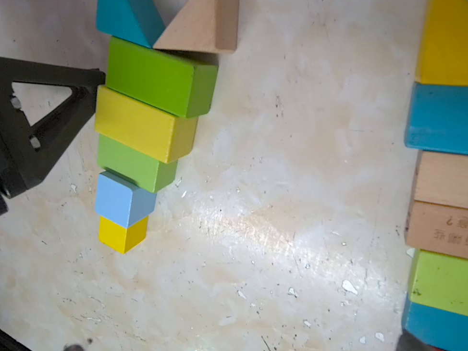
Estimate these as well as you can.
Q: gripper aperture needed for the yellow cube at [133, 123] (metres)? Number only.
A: 0.028
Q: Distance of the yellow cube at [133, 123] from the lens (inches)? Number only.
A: 8.0
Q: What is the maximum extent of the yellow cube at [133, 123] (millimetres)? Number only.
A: 65
